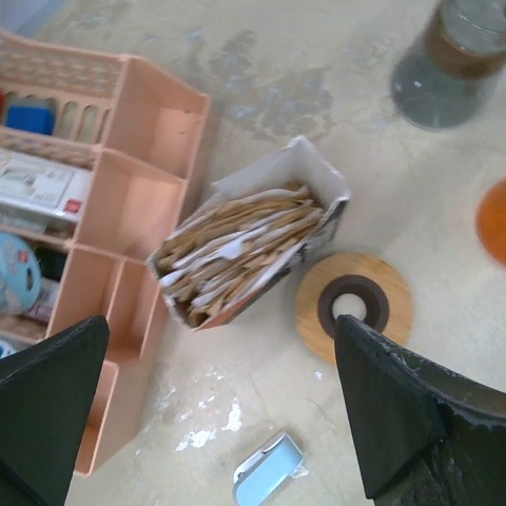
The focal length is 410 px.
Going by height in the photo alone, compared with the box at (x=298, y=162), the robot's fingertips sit lower.
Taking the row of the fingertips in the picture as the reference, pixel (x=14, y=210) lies above it.
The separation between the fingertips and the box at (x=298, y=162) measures 173 millimeters.
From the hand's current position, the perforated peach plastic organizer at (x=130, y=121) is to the left.
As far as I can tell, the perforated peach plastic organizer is 361 millimeters from the camera.
